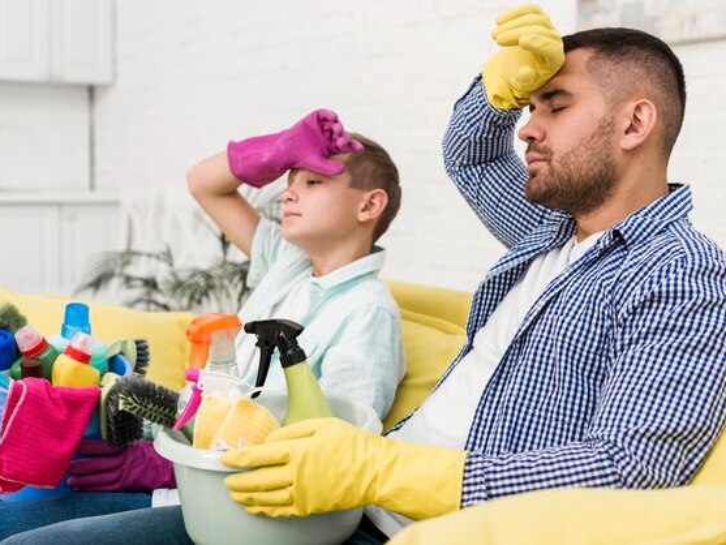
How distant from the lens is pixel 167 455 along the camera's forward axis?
3.67 feet

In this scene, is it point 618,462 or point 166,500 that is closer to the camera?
point 618,462

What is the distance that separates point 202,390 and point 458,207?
1.61 meters

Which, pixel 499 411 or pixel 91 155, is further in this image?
pixel 91 155

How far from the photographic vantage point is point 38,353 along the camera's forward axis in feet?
4.64

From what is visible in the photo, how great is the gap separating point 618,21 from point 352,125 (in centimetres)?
107

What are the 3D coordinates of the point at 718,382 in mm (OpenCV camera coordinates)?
(401, 124, 1092)

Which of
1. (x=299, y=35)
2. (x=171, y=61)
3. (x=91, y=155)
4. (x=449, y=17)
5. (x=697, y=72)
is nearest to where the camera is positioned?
(x=697, y=72)

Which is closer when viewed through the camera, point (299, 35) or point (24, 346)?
point (24, 346)

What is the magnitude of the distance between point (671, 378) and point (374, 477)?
35 centimetres

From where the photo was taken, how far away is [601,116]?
53.1 inches

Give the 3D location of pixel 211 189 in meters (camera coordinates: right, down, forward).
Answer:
(-0.31, -0.17, 1.99)

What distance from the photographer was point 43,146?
4817 mm

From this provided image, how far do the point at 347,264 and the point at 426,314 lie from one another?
24cm

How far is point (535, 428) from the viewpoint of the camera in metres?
1.26

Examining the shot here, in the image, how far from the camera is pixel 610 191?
1.37 m

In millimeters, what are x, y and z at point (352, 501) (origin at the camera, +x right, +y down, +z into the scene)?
(-12, 259, 1096)

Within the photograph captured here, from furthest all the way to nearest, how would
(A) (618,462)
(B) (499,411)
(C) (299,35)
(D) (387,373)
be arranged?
(C) (299,35) > (D) (387,373) > (B) (499,411) > (A) (618,462)

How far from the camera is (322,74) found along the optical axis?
317 centimetres

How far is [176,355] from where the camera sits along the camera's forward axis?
2004 millimetres

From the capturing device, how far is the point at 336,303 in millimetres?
1686

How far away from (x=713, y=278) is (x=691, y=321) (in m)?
0.08

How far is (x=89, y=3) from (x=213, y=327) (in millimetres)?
3609
